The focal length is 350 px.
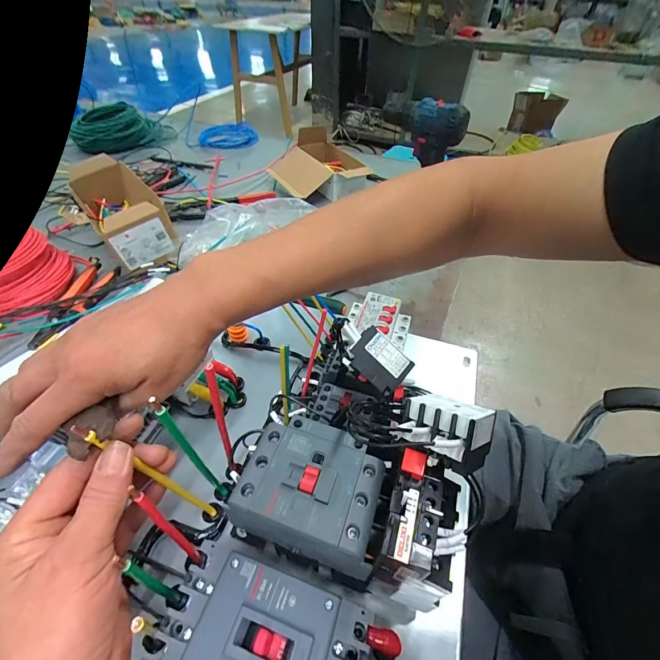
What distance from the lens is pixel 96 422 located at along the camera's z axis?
21.8 cm

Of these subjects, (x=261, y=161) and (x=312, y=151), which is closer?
(x=312, y=151)

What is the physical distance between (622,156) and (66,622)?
407 millimetres

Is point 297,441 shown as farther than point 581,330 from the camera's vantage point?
No

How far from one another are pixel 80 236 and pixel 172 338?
0.56 metres

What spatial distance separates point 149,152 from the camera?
0.93m

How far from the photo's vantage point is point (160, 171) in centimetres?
81.0

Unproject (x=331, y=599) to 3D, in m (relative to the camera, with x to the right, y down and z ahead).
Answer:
(0.001, 0.176, 0.226)

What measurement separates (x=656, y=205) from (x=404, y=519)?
0.829 feet

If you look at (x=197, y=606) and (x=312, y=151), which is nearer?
(x=197, y=606)

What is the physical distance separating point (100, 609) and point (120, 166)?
27.73 inches

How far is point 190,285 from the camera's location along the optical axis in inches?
9.82

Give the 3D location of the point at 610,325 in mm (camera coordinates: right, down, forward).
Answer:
(1112, -19, 1370)

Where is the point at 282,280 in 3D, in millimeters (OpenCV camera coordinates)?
(-37, -38, 266)

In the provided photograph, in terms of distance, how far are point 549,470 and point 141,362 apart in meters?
0.46

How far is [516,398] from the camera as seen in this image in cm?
118.3

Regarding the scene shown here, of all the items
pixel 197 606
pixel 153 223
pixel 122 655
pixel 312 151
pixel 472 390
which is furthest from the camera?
pixel 312 151

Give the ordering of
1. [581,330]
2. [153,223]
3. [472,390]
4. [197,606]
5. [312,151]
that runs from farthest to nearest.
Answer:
1. [581,330]
2. [312,151]
3. [153,223]
4. [472,390]
5. [197,606]

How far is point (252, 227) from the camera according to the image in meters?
0.53

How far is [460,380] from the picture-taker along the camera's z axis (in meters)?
0.45

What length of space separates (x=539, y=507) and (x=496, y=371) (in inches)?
36.56

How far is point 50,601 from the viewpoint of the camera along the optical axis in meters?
0.17

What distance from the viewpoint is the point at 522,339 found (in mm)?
1346
